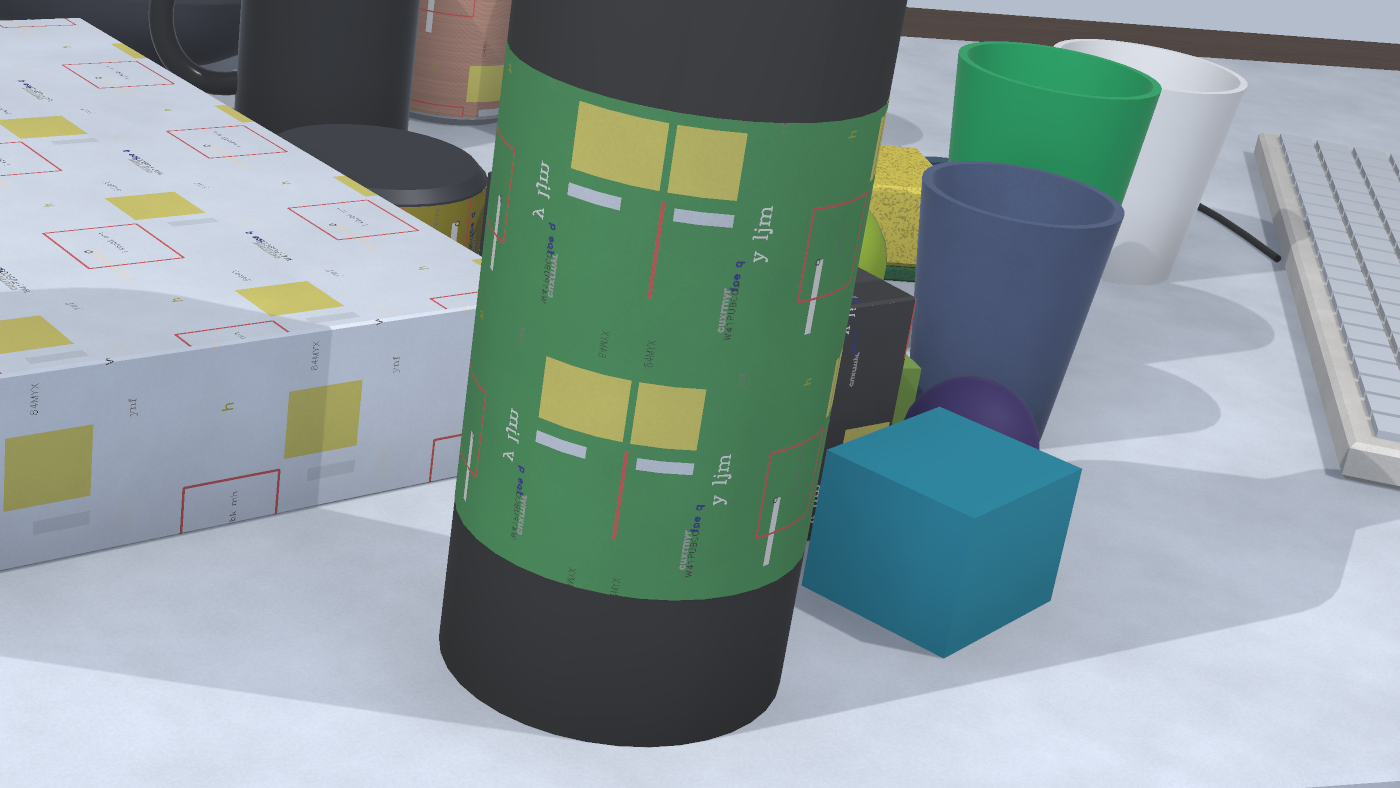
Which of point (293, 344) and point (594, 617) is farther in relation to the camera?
point (293, 344)

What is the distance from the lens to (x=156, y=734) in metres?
0.481

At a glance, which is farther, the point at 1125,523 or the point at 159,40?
the point at 159,40

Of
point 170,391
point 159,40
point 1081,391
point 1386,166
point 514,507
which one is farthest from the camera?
point 1386,166

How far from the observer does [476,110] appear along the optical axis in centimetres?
95.6

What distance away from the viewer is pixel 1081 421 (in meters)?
0.741

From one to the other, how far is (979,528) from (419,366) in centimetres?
16.4

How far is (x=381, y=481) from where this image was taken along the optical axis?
1.992 feet

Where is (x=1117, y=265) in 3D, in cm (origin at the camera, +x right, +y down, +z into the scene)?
(17.4, -5.3, 88.5)

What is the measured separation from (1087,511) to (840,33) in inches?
10.47

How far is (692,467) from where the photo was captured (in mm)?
478

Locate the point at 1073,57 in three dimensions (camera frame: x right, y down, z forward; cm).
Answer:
(13.7, -12.4, 78.3)

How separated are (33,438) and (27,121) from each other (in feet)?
0.675

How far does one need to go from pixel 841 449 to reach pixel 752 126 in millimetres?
153

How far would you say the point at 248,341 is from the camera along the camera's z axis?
0.559 metres

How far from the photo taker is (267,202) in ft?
2.165

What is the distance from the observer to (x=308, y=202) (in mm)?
666
